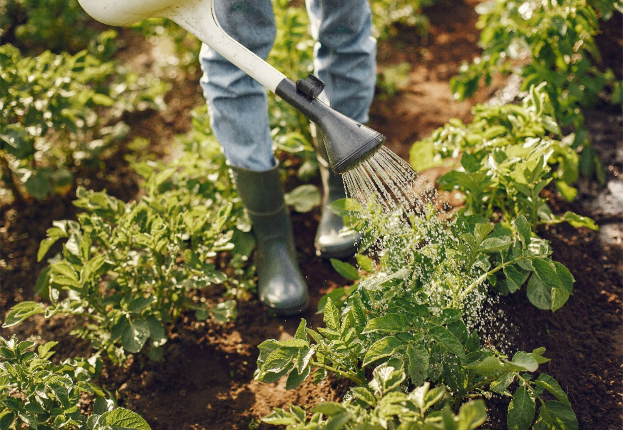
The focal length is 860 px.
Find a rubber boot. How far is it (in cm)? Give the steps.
Location: (272, 240)
Endpoints: (255, 171), (289, 314)
Size in the image = √((289 − 255)² + (314 − 171)²) = 147 px
Real size ≈ 30.6 cm
Depth = focal length × real size ÷ size in the image = 860 × 30.6 ÷ 147 = 179.0 cm
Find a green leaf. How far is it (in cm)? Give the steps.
Location: (121, 420)
Endpoints: (97, 420), (146, 421)
Size in the image = √((146 − 97)² + (421 − 420)²) = 49 px
Real size ≈ 7.7 cm
Depth = focal length × real size ÷ size in the image = 860 × 7.7 ÷ 49 = 135.1 cm
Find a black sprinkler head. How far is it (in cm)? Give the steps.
Location: (332, 126)
Endpoints: (282, 80), (367, 158)
Size in the image = √((367 − 282)² + (158 − 80)²) = 115 px
Real size ≈ 18.8 cm
Depth = focal length × real size ÷ size in the image = 860 × 18.8 ÷ 115 = 140.6 cm
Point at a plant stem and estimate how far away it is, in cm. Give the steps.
Location: (487, 274)
Endpoints: (455, 303), (523, 255)
Size in the image = √((523 − 455)² + (303 − 255)²) = 83 px
Real size ≈ 14.1 cm
Depth = focal length × real size ÷ size in the image = 860 × 14.1 ÷ 83 = 146.1 cm
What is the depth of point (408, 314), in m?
1.389
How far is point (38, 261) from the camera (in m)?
1.964
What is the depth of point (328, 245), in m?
1.855
